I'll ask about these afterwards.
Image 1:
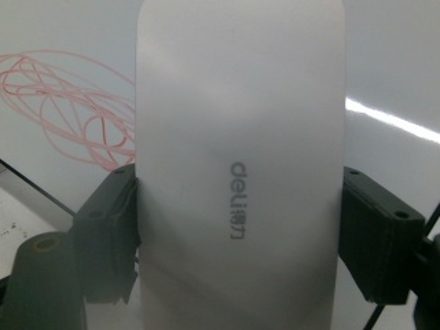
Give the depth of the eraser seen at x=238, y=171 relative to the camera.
Approx. 8.3 centimeters.
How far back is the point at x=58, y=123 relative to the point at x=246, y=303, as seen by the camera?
Approx. 11.4 centimeters.
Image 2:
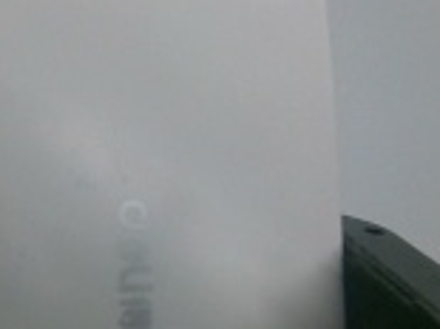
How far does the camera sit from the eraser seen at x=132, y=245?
Approx. 8.2 centimeters.
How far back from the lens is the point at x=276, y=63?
Approx. 9.4 centimeters.
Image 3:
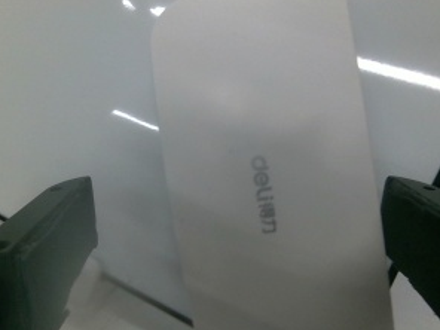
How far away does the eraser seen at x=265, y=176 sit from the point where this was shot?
Approx. 10.4 centimeters.
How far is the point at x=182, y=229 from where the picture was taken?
Approx. 10.8 centimeters.
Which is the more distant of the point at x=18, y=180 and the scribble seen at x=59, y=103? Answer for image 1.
The point at x=18, y=180.
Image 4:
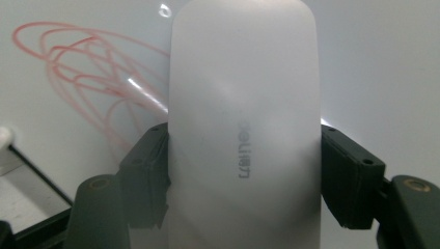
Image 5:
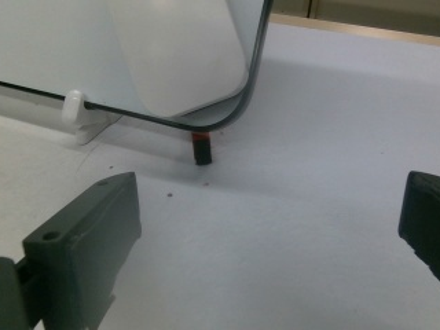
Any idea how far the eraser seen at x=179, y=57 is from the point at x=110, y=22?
Approx. 6.7 centimeters.
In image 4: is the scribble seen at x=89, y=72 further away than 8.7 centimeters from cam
Yes.
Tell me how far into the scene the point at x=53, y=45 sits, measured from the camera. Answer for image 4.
Approx. 12.6 centimeters.
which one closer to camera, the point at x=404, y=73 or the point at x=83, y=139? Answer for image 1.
The point at x=404, y=73.
